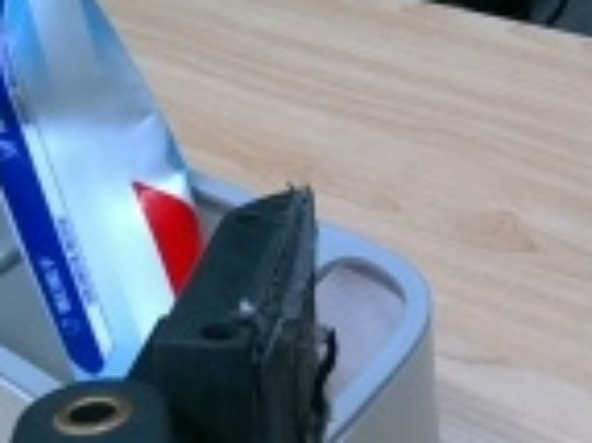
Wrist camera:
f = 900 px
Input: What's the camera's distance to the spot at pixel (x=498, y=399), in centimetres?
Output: 31.6 centimetres
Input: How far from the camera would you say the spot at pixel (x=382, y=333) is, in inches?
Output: 9.0 inches
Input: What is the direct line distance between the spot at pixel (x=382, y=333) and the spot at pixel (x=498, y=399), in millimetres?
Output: 107 millimetres
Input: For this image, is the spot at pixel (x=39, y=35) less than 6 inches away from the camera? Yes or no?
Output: No
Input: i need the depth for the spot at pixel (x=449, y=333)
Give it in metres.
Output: 0.344 metres
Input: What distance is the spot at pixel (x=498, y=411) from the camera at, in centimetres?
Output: 31.2 centimetres
